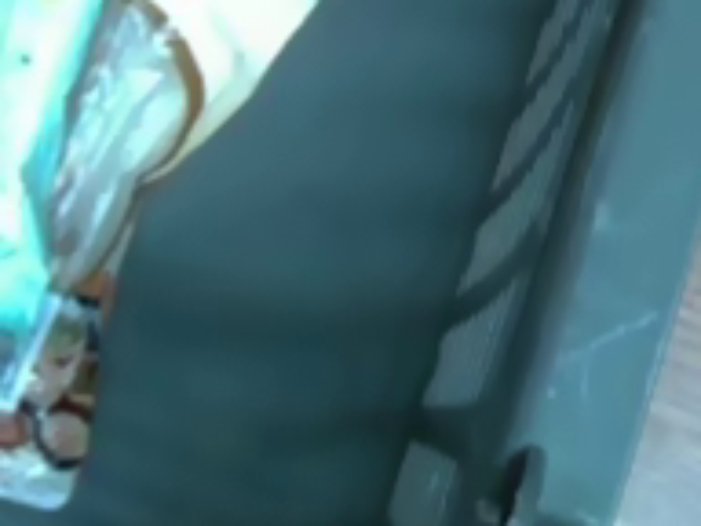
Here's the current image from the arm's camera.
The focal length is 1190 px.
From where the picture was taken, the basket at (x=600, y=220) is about 15.9cm away.
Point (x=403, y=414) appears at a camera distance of 40.3cm.
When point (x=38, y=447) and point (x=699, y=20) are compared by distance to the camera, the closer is point (x=699, y=20).
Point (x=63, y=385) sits 39.8cm from the camera.
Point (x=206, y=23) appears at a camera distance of 40.9cm.
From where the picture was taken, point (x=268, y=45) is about 41.9cm away.
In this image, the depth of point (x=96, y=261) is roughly 40.7cm.
